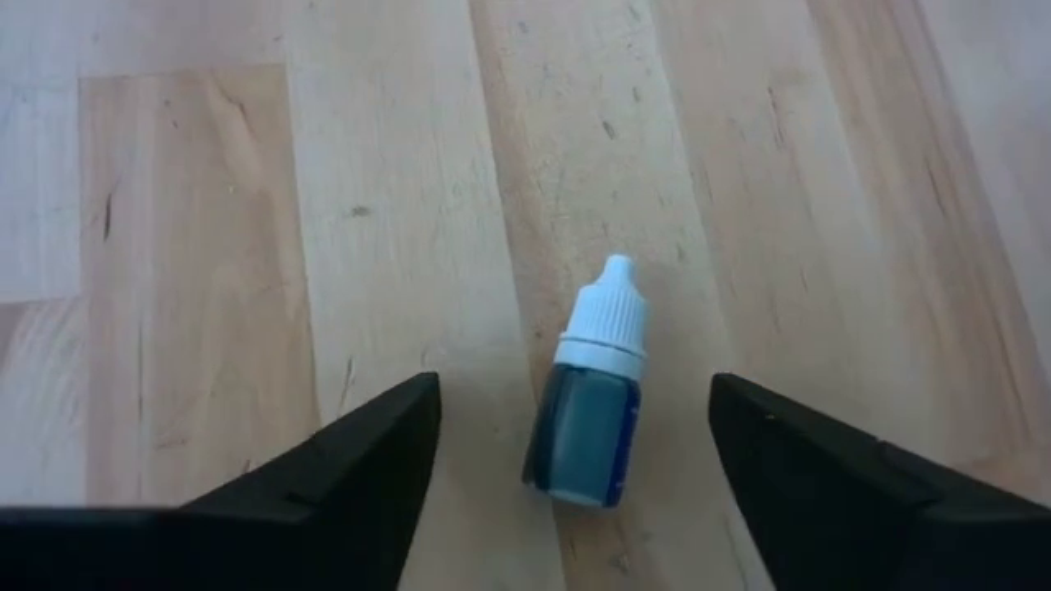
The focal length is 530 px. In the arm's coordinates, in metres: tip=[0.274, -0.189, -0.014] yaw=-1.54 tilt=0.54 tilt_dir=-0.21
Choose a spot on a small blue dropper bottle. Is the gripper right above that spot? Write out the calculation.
Small blue dropper bottle: pixel (588, 411)
Spot straight below the gripper: (579, 393)
Gap right in the image ~ -0.002 m
Gap up in the image ~ -0.003 m
Image right, in the arm's axes = (cos(yaw), sin(yaw)) = (cos(-1.54), sin(-1.54)) = (0.031, -1.000)
Image up, in the arm's axes = (-sin(yaw), cos(yaw)) = (1.000, 0.031)
Move = gap right * image right + gap up * image up = -0.002 * (0.031, -1.000) + (-0.003) * (1.000, 0.031) = (-0.003, 0.002) m
Goal = tip + move = (0.274, -0.189) + (-0.003, 0.002) = (0.271, -0.187) m
Length of the move = sqrt((-0.003)**2 + 0.002**2) = 0.004 m
Lined up (within 0.02 m)? 0.004 < 0.02, so yes
